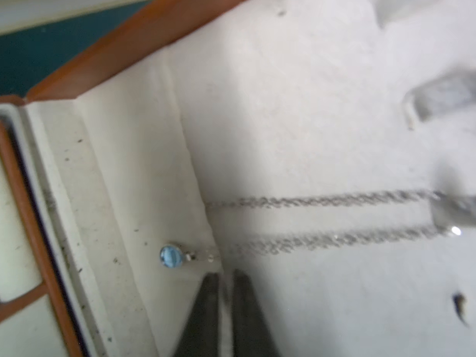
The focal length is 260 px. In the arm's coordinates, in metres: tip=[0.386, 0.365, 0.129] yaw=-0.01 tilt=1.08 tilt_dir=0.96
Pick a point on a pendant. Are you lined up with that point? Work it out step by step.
Pendant: at (171, 255)
Where the gripper would land if lowered straight down: (221, 289)
Offset right in the image ~ -0.010 m
Offset up in the image ~ 0.011 m
Image right, in the arm's axes = (cos(yaw), sin(yaw)) = (cos(-0.01), sin(-0.01)) = (1.000, -0.010)
Image up, in the arm's axes = (-sin(yaw), cos(yaw)) = (0.010, 1.000)
Move = offset right * image right + offset up * image up = -0.010 * (1.000, -0.010) + 0.011 * (0.010, 1.000) = (-0.010, 0.011) m
New position = tip + move = (0.386, 0.365) + (-0.010, 0.011) = (0.376, 0.376) m
Distance to move = sqrt((-0.010)**2 + 0.011**2) = 0.015 m
Lined up (within 0.02 m)? 0.015 < 0.02, so yes
